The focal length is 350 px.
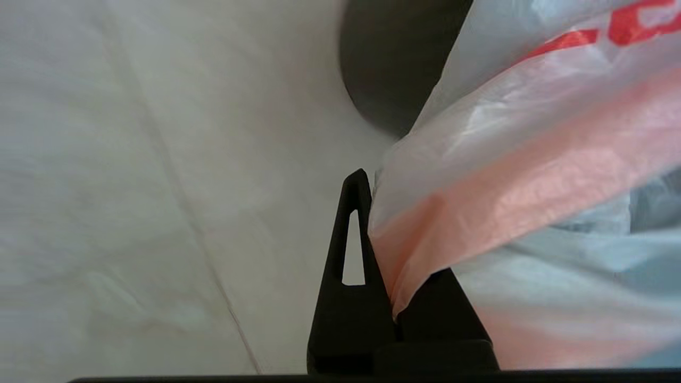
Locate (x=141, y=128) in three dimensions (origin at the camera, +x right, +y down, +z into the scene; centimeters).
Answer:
(-17.4, -6.0, 30.7)

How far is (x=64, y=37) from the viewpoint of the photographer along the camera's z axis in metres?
0.27

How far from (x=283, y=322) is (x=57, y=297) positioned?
222 millimetres

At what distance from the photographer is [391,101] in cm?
35.4

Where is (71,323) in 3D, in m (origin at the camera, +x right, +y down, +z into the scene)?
(-0.260, 0.124, 0.337)

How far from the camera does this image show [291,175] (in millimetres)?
352

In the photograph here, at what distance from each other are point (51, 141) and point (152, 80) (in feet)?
0.32

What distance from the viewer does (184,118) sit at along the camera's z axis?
1.027ft

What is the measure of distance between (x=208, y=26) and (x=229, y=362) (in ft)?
1.17

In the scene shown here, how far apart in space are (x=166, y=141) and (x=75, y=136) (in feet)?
0.23

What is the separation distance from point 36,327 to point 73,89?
9.02 inches

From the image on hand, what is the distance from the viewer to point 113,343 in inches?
14.01

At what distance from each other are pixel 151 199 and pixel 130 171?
0.03 metres

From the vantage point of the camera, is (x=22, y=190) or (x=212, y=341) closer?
(x=22, y=190)

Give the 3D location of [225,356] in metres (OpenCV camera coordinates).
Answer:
(-0.130, 0.185, 0.399)

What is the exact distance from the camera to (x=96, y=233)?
1.045 feet

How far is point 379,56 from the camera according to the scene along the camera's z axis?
1.112 ft

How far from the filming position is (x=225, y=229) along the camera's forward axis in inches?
13.86

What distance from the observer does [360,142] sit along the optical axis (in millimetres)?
359
